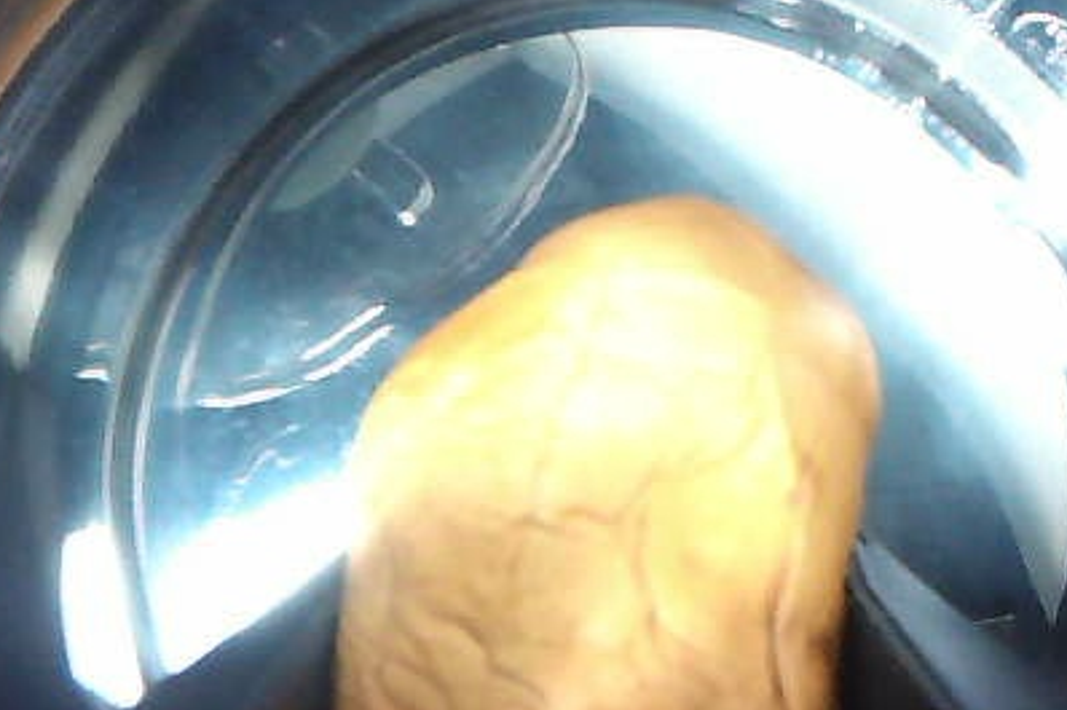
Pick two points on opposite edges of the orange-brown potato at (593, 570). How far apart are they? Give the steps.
Real size ~ 4.2 cm
Edge pixels: (348, 552), (843, 590)
Size in pixels = sqrt((843 - 348)**2 + (590 - 552)**2) = 496 px
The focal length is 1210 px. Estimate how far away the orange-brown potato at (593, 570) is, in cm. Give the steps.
Depth = focal length * real size / size in pixels = 1210 * 4.2 / 496 = 10.2 cm
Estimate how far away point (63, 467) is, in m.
0.160
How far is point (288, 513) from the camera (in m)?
0.166
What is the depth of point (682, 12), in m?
0.164
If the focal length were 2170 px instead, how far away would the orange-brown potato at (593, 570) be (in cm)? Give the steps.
Depth = focal length * real size / size in pixels = 2170 * 4.2 / 496 = 18.4 cm
